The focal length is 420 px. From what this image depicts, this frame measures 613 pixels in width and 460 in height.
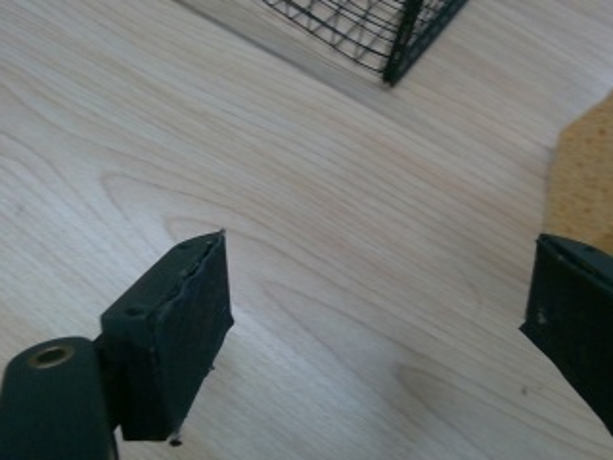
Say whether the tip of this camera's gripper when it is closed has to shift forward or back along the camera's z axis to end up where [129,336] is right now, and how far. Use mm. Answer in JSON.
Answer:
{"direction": "back", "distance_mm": 47}

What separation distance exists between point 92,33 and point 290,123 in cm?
9.5

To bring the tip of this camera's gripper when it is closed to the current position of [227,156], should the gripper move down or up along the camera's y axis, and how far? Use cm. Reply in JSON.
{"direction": "up", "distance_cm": 3.4}

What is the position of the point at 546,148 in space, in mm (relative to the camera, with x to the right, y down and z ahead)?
(111, -38, 182)

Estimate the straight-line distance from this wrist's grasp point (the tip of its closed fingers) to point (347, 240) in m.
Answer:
0.036

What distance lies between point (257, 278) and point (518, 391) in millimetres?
90

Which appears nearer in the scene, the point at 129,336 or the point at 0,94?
the point at 129,336

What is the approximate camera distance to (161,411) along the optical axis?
68 millimetres

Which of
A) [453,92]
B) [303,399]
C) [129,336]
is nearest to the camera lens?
[129,336]

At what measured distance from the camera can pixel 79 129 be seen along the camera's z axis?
15.9cm

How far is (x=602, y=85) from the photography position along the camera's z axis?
21.2 centimetres

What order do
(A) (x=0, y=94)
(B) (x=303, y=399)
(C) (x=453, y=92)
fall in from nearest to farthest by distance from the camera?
1. (B) (x=303, y=399)
2. (A) (x=0, y=94)
3. (C) (x=453, y=92)

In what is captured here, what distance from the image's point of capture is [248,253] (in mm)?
141

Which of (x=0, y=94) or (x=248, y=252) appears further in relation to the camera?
(x=0, y=94)

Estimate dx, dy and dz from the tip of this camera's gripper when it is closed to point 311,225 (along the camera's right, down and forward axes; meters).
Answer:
(-0.017, -0.008, 0.038)

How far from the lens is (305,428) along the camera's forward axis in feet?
0.381

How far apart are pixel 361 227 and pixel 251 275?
4.3 centimetres

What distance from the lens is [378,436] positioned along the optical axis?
0.116 m

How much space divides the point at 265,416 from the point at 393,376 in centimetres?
3.9

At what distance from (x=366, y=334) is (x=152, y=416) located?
0.077m

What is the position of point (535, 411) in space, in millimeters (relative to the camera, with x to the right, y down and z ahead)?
(71, 57, 123)

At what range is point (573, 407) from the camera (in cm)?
12.5

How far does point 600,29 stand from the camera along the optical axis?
241 millimetres

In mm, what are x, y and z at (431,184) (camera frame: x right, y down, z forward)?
(51, -18, 164)

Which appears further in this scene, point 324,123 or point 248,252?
point 324,123

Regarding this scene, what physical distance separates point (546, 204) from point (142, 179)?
0.157 metres

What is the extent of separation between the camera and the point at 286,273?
0.139 meters
